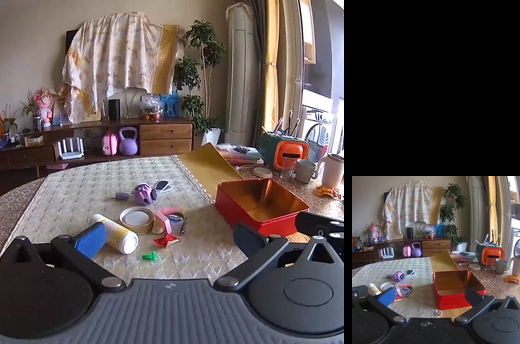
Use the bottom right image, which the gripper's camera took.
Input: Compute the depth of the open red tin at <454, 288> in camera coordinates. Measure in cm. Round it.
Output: 48 centimeters
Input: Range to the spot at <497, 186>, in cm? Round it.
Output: 127 centimeters
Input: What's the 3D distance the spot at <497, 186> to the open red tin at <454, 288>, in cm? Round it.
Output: 187 centimeters
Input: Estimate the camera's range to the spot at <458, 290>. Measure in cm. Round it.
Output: 47 centimeters
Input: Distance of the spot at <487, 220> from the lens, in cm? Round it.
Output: 162 centimeters
